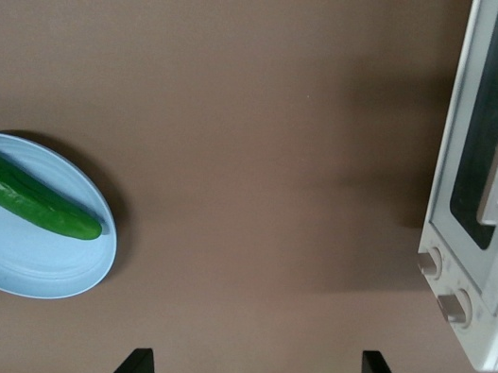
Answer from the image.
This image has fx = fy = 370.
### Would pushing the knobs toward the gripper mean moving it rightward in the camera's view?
no

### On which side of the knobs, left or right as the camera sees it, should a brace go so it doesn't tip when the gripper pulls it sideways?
left

